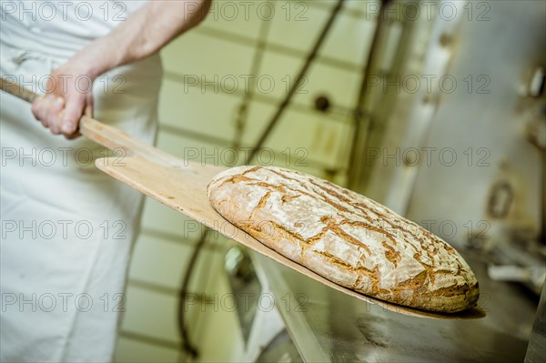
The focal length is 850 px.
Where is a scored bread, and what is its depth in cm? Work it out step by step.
Location: (344, 237)
Endpoints: (213, 179), (477, 296)
Span in pixels = √((477 - 213)² + (296 - 179)²) = 289 px
Actual span ≈ 36.9 cm
Depth = focal length · actual span / span in pixels = 850 · 36.9 / 289 = 108.5 cm
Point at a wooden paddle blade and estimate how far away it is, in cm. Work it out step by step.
Location: (197, 206)
Endpoints: (96, 160), (483, 316)
Span in pixels = √((483 - 96)² + (316 - 160)²) = 417 px
Actual span ≈ 55.4 cm
Depth = focal length · actual span / span in pixels = 850 · 55.4 / 417 = 112.9 cm
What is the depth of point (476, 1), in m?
1.631
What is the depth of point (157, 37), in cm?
135.0
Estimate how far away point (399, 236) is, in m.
1.097
